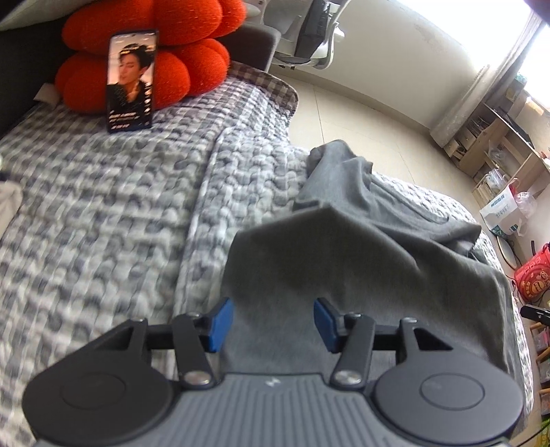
Q: Quick one: the propped phone or the spot at (280, 343), which is farther out from the camera?
A: The propped phone.
